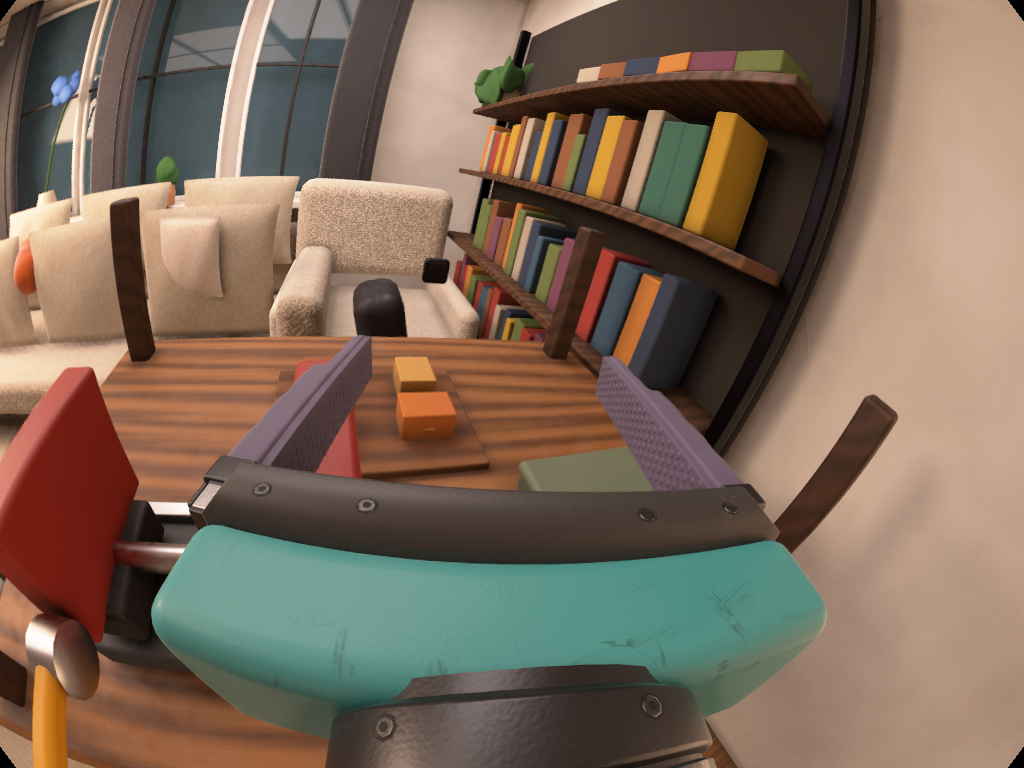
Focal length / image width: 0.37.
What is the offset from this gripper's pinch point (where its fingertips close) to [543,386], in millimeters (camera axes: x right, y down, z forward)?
(79, 15, 578)

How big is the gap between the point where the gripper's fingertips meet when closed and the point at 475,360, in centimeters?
60.9

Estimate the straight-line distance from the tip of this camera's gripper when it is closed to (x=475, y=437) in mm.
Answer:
381

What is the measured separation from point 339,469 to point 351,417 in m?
0.05

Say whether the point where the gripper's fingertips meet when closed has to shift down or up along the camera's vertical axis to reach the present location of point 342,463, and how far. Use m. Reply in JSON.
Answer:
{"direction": "down", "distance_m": 0.054}

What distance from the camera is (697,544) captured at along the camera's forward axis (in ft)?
0.22

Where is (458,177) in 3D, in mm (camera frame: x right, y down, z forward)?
(-386, -1489, 2432)

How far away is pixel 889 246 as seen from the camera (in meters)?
0.47

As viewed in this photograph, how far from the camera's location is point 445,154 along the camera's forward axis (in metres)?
2.30

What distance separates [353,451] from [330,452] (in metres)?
0.01

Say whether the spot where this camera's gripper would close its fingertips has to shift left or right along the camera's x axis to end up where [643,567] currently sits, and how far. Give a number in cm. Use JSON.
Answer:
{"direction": "right", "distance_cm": 3.8}

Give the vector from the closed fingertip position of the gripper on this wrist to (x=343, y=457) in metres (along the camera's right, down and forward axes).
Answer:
(-0.080, 0.051, -0.014)

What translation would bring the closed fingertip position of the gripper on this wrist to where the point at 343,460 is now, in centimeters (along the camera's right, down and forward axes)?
(-7.9, 5.2, -1.6)

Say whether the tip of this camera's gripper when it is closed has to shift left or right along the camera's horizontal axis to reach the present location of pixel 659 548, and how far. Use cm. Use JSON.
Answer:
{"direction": "right", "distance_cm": 4.3}

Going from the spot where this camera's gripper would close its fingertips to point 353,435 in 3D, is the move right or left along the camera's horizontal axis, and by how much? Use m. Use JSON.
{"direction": "left", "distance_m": 0.082}

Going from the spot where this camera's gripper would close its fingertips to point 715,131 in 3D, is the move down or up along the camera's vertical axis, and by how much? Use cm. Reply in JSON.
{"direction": "up", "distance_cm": 52.2}

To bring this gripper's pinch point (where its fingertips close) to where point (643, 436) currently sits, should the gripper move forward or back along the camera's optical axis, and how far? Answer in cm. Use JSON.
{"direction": "back", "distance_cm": 5.4}

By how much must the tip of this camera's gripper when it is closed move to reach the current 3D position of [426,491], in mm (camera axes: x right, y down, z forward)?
(-4, 33, -132)

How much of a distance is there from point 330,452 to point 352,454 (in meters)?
0.01

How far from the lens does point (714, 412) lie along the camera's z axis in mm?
861
